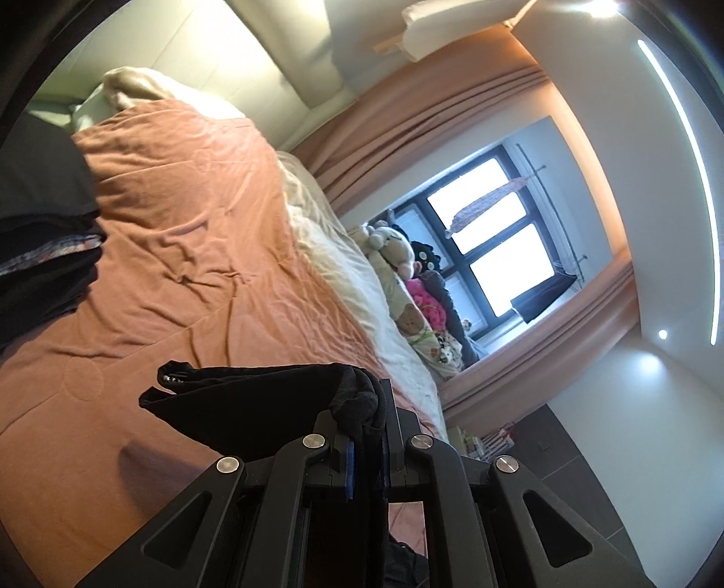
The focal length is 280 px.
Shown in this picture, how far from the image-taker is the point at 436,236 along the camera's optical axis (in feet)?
7.495

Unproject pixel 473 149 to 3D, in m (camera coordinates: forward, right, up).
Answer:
(1.242, 0.591, 0.872)

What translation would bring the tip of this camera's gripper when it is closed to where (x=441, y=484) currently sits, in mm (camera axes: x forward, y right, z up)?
(-73, 19, -8)

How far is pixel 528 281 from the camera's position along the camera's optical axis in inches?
89.90

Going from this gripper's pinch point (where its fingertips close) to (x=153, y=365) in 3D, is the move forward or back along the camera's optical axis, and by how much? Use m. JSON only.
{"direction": "forward", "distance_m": 0.152}

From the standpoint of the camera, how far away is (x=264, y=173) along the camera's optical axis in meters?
0.708

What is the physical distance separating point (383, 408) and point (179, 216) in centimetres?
49.6

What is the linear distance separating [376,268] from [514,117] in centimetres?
128.2

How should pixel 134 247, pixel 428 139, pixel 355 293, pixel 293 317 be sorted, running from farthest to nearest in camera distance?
pixel 428 139, pixel 355 293, pixel 293 317, pixel 134 247

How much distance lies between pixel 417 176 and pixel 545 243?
65.30 inches

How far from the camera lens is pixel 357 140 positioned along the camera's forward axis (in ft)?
4.217

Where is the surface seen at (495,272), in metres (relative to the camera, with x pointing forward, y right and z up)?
(2.310, 1.191, 0.343)

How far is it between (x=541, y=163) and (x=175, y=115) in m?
2.375

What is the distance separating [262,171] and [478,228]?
202.0 cm

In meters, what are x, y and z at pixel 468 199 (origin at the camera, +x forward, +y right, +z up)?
(2.129, 0.891, 0.953)

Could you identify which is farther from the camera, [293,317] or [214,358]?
[293,317]

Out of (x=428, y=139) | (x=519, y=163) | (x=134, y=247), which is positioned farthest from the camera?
(x=519, y=163)

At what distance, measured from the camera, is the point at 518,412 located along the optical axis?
166.4 cm

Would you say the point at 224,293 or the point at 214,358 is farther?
the point at 224,293

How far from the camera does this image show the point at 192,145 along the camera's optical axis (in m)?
0.384

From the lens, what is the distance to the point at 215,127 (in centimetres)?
47.4

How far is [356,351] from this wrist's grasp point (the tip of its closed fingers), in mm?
774

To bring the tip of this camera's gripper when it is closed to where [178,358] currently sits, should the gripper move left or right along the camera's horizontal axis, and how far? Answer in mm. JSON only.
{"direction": "left", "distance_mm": 266}

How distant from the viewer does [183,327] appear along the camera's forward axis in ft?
1.212

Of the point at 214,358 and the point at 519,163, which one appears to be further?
the point at 519,163

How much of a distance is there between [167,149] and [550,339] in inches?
80.11

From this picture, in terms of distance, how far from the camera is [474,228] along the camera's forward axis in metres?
2.214
